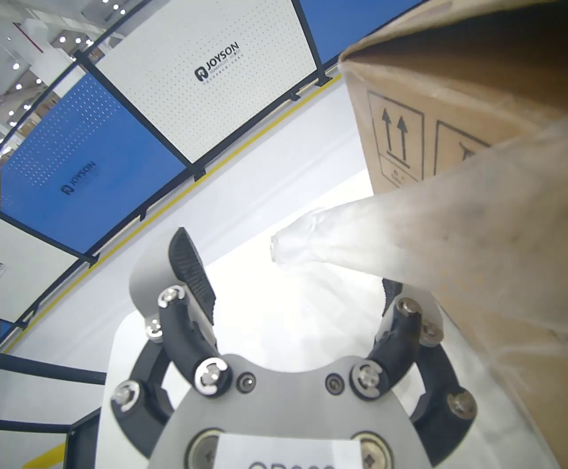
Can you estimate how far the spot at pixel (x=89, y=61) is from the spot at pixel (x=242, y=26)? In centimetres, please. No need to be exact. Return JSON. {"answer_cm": 108}
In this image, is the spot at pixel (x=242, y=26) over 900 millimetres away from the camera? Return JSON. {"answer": true}
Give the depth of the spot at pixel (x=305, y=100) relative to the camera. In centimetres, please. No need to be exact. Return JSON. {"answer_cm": 188}
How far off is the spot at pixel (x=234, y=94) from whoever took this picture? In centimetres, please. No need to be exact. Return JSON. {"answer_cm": 176}
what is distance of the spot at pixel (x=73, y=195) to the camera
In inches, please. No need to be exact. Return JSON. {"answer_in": 64}
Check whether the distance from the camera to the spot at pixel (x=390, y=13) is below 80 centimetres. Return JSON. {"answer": false}
